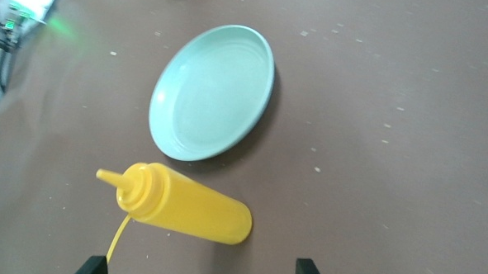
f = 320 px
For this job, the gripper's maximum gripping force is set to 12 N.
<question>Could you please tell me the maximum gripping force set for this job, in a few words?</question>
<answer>It is 12 N.</answer>
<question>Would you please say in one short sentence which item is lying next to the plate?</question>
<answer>A yellow squeeze bottle is lying next to the plate.</answer>
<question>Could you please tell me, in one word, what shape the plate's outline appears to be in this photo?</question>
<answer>Oval</answer>
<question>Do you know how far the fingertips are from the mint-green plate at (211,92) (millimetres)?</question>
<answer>310</answer>
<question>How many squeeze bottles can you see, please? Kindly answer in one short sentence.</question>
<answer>There is one squeeze bottle.</answer>
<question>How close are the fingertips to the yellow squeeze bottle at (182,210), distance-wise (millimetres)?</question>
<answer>81</answer>
